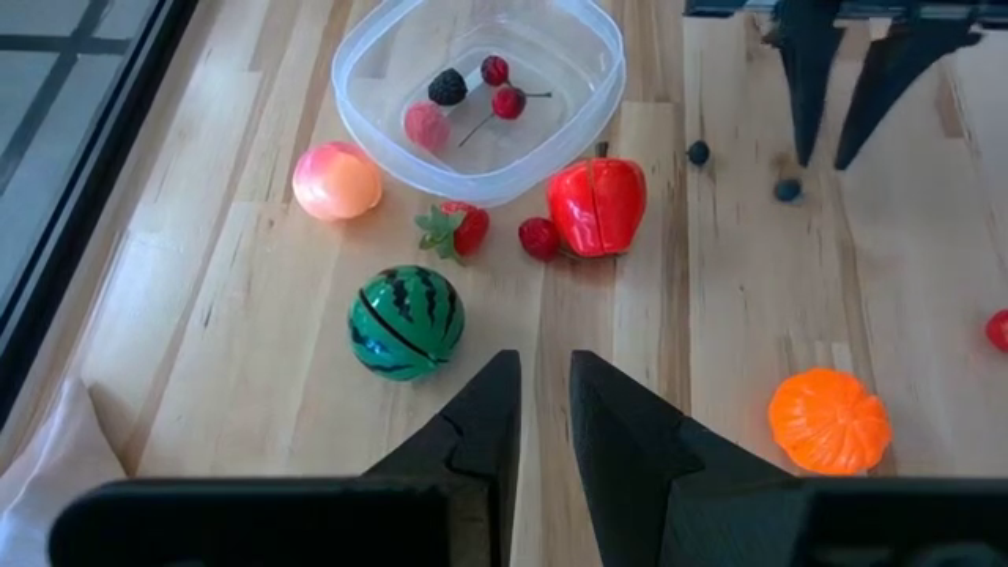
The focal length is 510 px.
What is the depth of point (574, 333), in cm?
30.0
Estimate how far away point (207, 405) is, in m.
0.301
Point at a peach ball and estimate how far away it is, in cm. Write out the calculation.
Pixel: (336, 180)
Edges: (297, 201), (373, 163)
Size in the image = sqrt((373 - 297)^2 + (201 - 163)^2) = 85 px
Real size ≈ 5.3 cm
Depth = focal length * real size / size in the image = 510 * 5.3 / 85 = 31.8 cm
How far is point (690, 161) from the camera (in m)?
0.336
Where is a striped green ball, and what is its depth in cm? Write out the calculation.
Pixel: (407, 322)
Edges: (348, 322), (463, 322)
Size in the image = 463 - 348 = 115 px
Real size ≈ 5.9 cm
Depth = focal length * real size / size in the image = 510 * 5.9 / 115 = 26.2 cm
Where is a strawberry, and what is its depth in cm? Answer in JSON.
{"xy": [457, 232], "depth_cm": 30.5}
